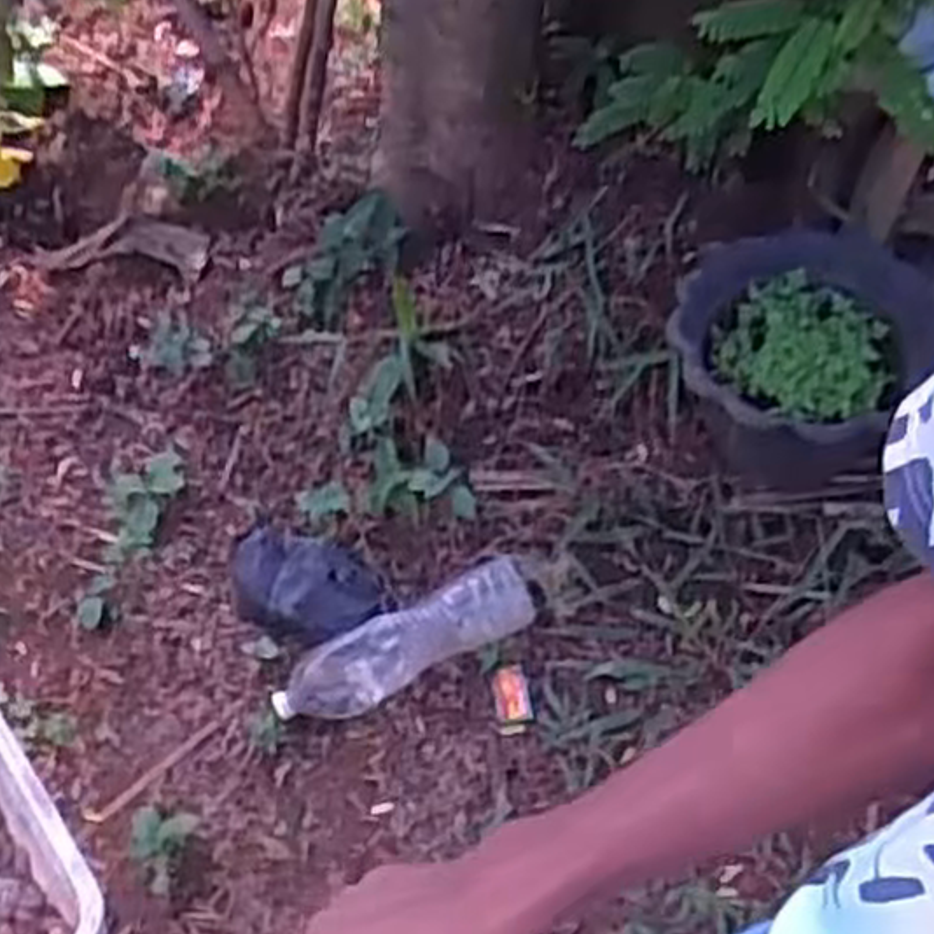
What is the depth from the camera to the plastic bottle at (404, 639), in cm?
160.6
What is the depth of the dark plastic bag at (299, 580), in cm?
166.8
